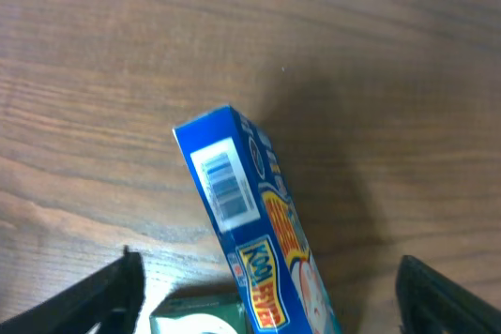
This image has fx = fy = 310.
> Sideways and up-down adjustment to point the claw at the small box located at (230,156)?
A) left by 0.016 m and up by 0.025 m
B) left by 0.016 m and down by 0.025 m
A) left by 0.016 m and up by 0.025 m
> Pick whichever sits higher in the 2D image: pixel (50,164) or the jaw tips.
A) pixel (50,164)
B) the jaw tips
A) pixel (50,164)
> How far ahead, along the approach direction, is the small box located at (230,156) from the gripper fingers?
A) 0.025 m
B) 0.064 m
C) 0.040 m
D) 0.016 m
C) 0.040 m
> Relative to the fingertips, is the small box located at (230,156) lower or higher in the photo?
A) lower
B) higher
B) higher
